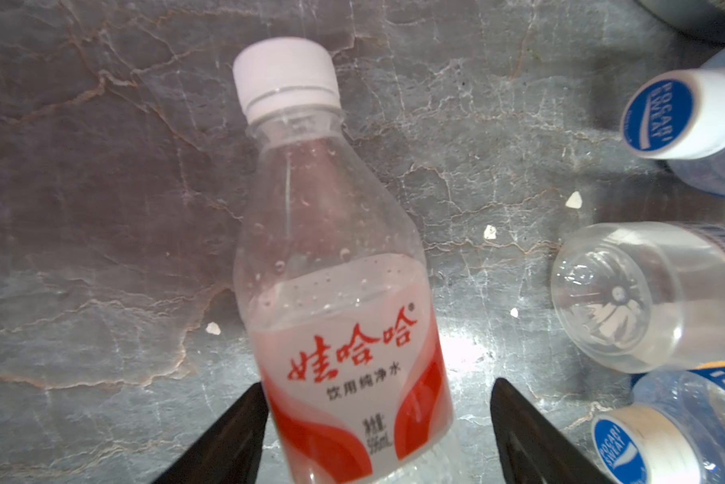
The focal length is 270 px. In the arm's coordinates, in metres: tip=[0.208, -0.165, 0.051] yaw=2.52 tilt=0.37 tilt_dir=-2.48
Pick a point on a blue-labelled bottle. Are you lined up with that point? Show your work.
Blue-labelled bottle: at (695, 118)
Where the gripper would land: (377, 398)
Error right in the picture ≈ 0.112 m
Error up in the picture ≈ 0.089 m
Picture right, in the arm's axes = (cos(yaw), sin(yaw)) = (cos(2.52), sin(2.52)) = (-0.813, 0.582)
Picture up, in the arm's axes = (-sin(yaw), cos(yaw)) = (-0.582, -0.813)
Move = error right × picture right + error up × picture up = 0.112 × (-0.813, 0.582) + 0.089 × (-0.582, -0.813) = (-0.143, -0.007) m
Target = tip + move = (0.208, -0.165) + (-0.143, -0.007) = (0.065, -0.172) m
Length of the move = √((-0.143)² + (-0.007)²) = 0.143 m
Lined up (within 0.02 m)? 0.143 ≥ 0.02, so no
